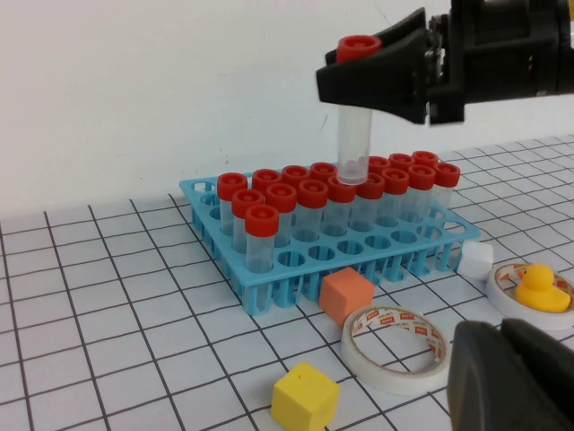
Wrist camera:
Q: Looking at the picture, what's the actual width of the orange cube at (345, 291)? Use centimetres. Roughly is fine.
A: I'd estimate 5 cm.
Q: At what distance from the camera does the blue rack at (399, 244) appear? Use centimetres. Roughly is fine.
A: I'd estimate 54 cm.
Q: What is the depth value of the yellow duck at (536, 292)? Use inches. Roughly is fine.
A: Looks like 21 in.
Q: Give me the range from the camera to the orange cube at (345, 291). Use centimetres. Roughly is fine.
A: It's about 49 cm away.
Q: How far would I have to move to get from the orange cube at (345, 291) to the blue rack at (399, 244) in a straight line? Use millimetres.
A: Roughly 86 mm.
